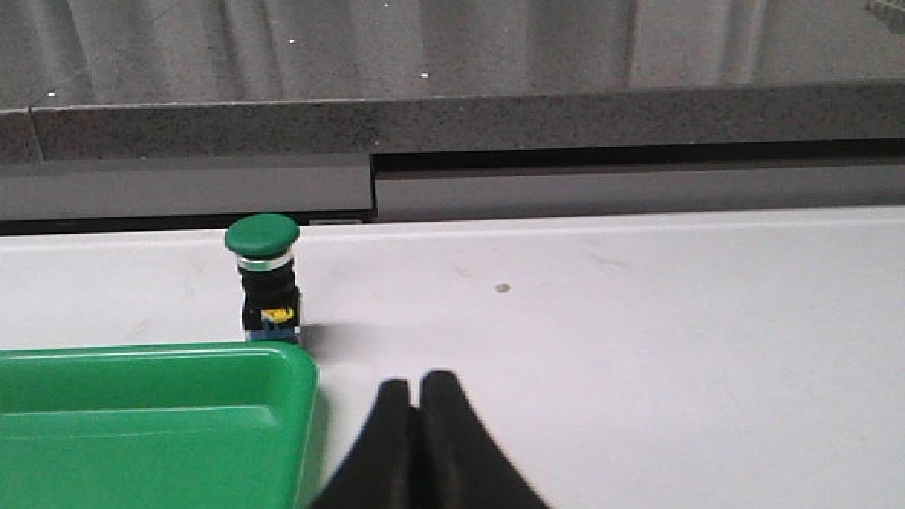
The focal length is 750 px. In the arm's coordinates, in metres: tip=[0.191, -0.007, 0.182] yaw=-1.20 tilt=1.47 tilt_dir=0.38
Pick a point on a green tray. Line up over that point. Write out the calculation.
Green tray: at (121, 477)
Spot straight below the gripper: below the image
Gap right in the image ~ -0.145 m
Gap up in the image ~ 0.171 m
Image right, in the arm's axes = (cos(yaw), sin(yaw)) = (cos(-1.20), sin(-1.20)) = (0.362, -0.932)
Image up, in the arm's axes = (-sin(yaw), cos(yaw)) = (0.932, 0.362)
Move = gap right * image right + gap up * image up = -0.145 * (0.362, -0.932) + 0.171 * (0.932, 0.362) = (0.107, 0.197) m
Target = tip + move = (0.191, -0.007) + (0.107, 0.197) = (0.298, 0.190) m
Length of the move = sqrt(0.107**2 + 0.197**2) = 0.224 m
Lined up before the move (within 0.02 m)? 0.224 >= 0.02, so no
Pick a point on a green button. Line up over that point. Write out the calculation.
Green button: at (260, 236)
Spot straight below the gripper: below the image
Gap right in the image ~ -0.087 m
Gap up in the image ~ 0.256 m
Image right, in the arm's axes = (cos(yaw), sin(yaw)) = (cos(-1.20), sin(-1.20)) = (0.362, -0.932)
Image up, in the arm's axes = (-sin(yaw), cos(yaw)) = (0.932, 0.362)
Move = gap right * image right + gap up * image up = -0.087 * (0.362, -0.932) + 0.256 * (0.932, 0.362) = (0.207, 0.174) m
Target = tip + move = (0.191, -0.007) + (0.207, 0.174) = (0.398, 0.167) m
Length of the move = sqrt(0.207**2 + 0.174**2) = 0.270 m
Lined up before the move (within 0.02 m)? 0.270 >= 0.02, so no
